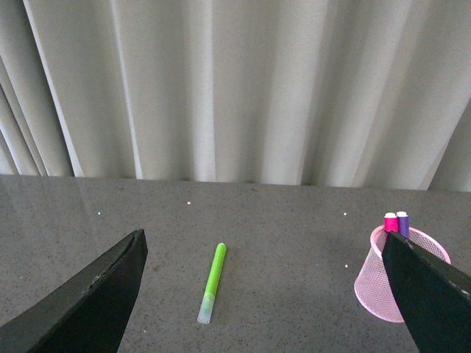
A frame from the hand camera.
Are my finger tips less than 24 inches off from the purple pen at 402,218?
Yes.
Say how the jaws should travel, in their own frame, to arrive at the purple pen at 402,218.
7.9 inches to the right / 6.1 inches down / 8.4 inches forward.
